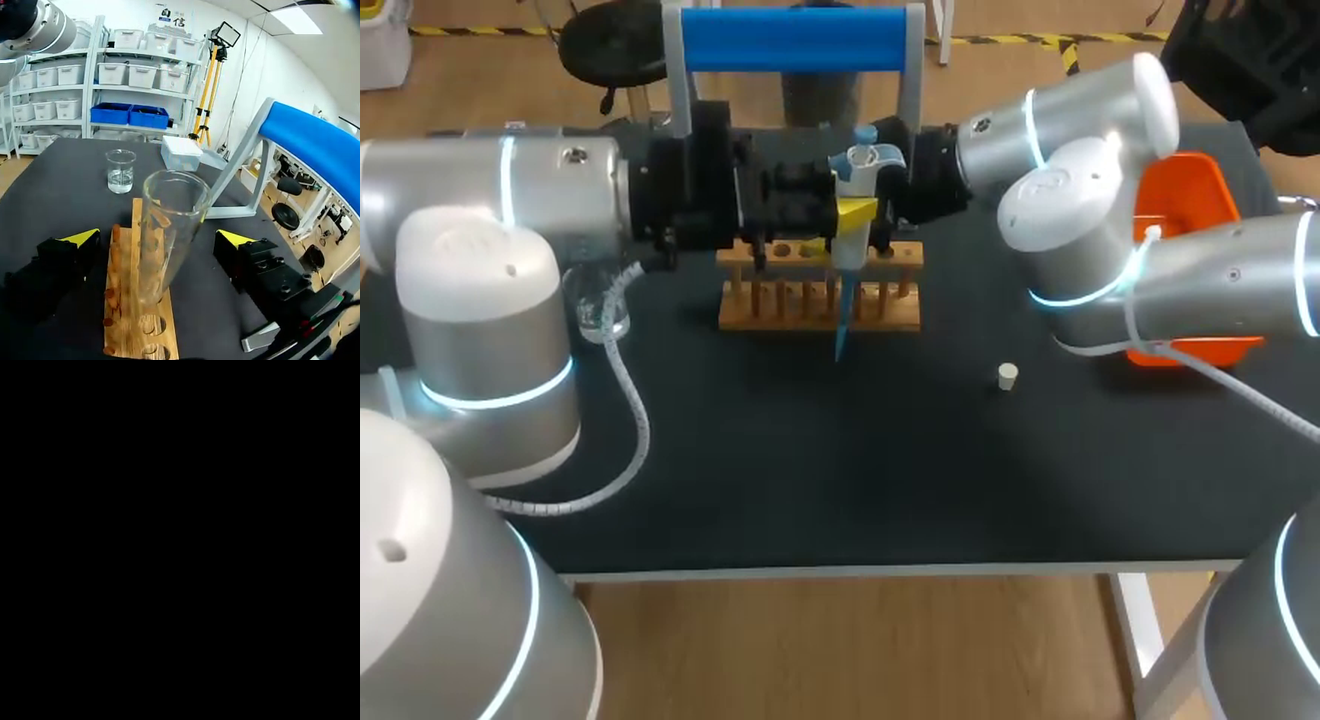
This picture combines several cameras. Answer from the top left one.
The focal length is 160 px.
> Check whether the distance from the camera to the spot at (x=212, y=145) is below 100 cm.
no
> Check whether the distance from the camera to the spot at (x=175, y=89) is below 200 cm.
yes
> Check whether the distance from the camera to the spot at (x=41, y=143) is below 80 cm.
no
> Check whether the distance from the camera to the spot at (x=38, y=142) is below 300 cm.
yes
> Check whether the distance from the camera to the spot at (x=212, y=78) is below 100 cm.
no
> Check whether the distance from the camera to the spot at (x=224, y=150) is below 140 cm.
no
